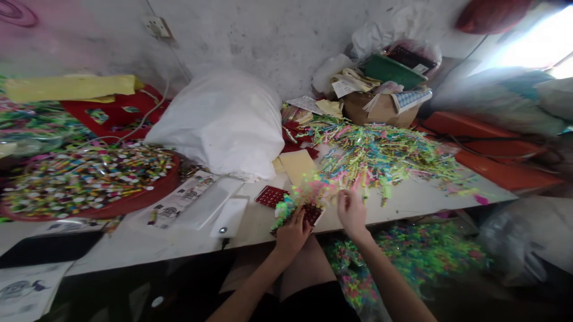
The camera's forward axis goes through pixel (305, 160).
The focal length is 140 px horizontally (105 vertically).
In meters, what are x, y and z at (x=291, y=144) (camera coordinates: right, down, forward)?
(-0.080, -0.123, 0.801)

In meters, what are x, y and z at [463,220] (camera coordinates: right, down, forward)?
(0.976, 0.486, 0.870)

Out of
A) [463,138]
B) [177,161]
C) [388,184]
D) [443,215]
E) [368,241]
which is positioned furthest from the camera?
[463,138]

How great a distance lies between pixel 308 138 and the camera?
86.6cm

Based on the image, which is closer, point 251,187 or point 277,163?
point 251,187

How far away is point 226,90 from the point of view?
1.807ft

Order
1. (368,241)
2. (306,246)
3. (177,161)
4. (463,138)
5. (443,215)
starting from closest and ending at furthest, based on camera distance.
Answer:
(368,241) < (306,246) < (177,161) < (443,215) < (463,138)

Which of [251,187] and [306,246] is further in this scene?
[251,187]

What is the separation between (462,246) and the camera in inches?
31.58

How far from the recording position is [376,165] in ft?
2.251

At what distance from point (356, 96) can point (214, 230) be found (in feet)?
3.451

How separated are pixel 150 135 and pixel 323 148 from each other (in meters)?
0.751

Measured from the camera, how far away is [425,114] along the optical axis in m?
1.301

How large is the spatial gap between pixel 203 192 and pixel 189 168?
18.0 cm

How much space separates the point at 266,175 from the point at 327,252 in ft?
2.063

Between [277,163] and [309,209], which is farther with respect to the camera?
[277,163]

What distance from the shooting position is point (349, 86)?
777 mm

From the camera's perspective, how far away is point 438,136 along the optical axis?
106.3cm

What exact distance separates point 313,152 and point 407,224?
83.5cm

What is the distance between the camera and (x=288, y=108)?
1.101 meters

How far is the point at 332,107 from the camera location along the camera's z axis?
102.7cm

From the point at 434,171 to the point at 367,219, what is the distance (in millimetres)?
513

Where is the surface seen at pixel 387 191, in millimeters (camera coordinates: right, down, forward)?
(347, 170, 597)
